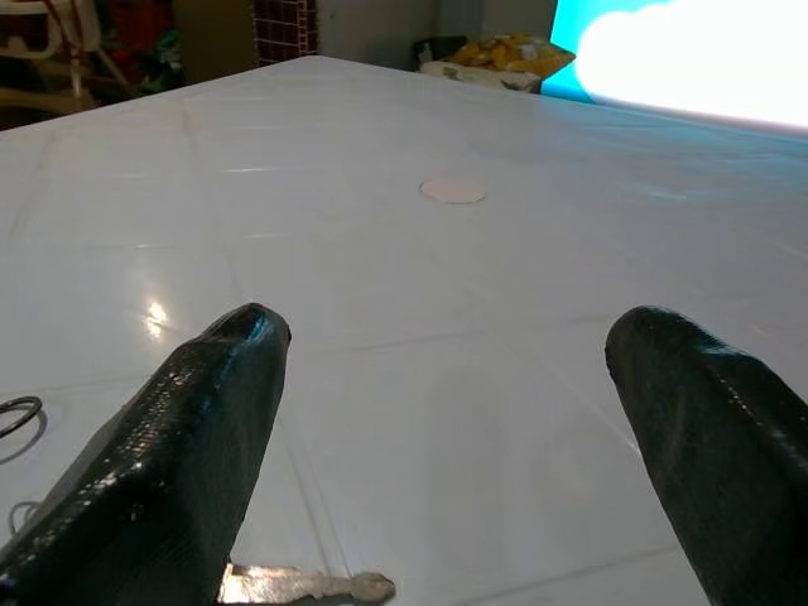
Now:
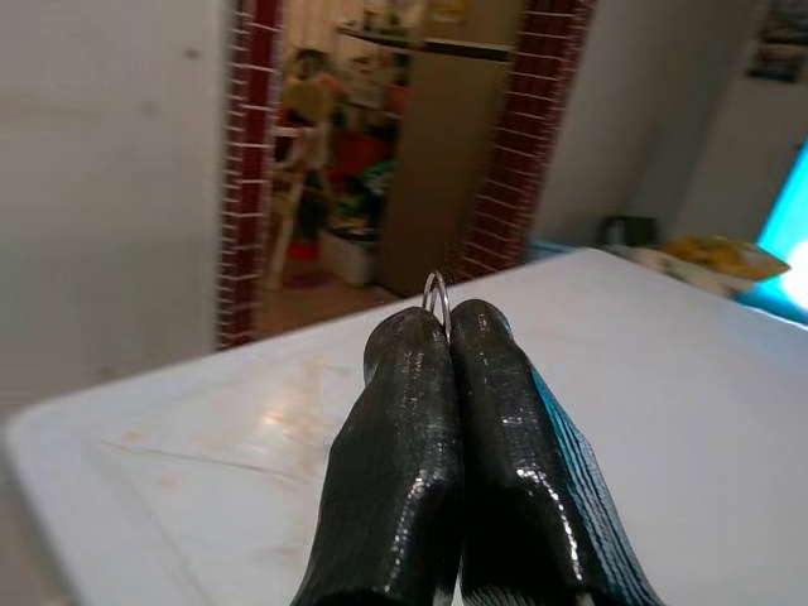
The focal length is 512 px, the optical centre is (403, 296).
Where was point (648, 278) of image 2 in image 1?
[380, 78]
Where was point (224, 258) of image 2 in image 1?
out of view
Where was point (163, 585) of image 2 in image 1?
out of view
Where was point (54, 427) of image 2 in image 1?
out of view
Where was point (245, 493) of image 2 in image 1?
out of view
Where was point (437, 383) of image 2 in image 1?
on the gripper
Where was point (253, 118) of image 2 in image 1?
out of view
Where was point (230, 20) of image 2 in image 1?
out of view
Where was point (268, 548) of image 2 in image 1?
out of view
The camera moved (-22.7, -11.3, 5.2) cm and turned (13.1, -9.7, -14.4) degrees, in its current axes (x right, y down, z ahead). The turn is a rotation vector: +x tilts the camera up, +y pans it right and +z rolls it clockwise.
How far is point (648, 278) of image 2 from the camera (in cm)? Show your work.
Same point in image 1: (380, 78)
Lens distortion: small
Corrected for the turn = (380, 78) rotated by (-13.1, 9.7, 14.4) degrees = (503, 215)
Parallax in x = 503 − 648 = -145 px
Pixels from centre = 503 − 403 = 100 px
Depth = (focal length × move right − pixels from centre × move ahead) / parallax = (512 × (-22.7) − 100 × 5.2) / (-145) = (-11622.4 − 520) / (-145) = -12142.4 / (-145) = 83.7 cm
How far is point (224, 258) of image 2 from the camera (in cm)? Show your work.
Same point in image 1: out of view, so can't triangulate
Depth ≈ 78.8 cm
